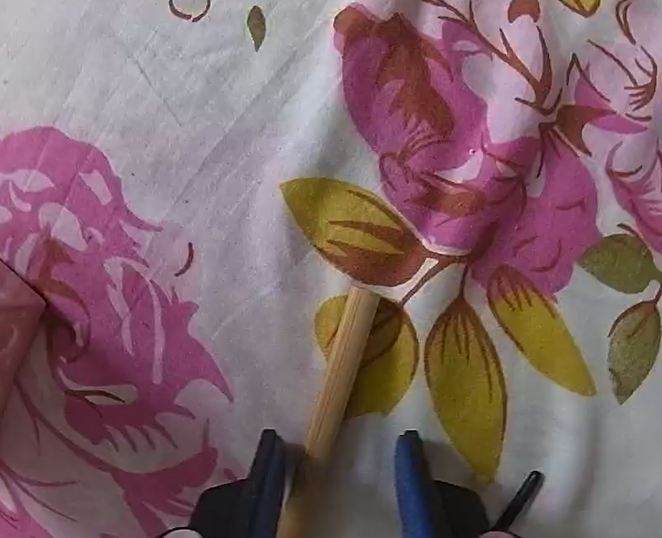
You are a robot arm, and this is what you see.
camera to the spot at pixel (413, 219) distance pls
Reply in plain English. Around 12.4 cm.
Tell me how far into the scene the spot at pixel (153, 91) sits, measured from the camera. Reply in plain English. 13.1 cm, roughly.
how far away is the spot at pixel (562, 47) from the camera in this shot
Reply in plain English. About 12.0 cm from the camera.
